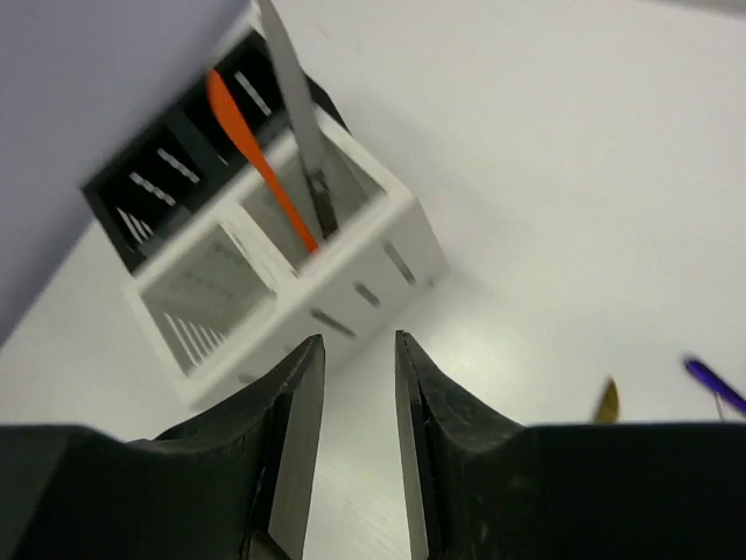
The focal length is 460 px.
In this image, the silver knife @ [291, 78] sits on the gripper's left.
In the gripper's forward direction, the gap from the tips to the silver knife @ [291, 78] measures 0.199 meters.
